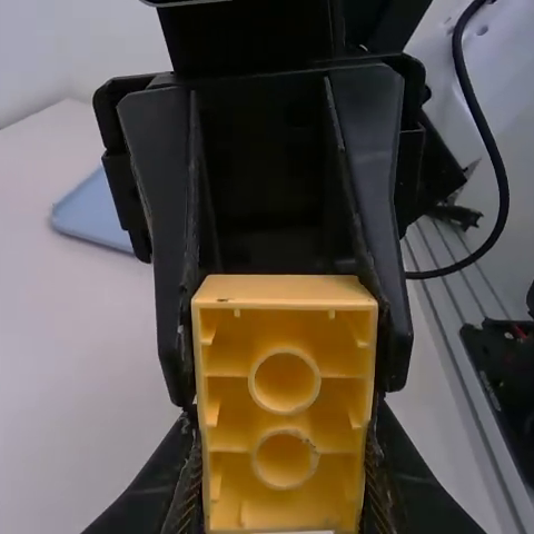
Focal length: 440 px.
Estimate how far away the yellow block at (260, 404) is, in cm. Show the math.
Real size ≈ 3.0 cm
Opposite edges: (198, 404), (371, 404)
Apparent size = 371 - 198 = 173 px
Depth = focal length × real size / apparent size = 440 × 3.0 / 173 = 7.6 cm
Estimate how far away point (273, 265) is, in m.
0.14
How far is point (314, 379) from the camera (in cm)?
7.6
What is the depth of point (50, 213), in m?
0.51
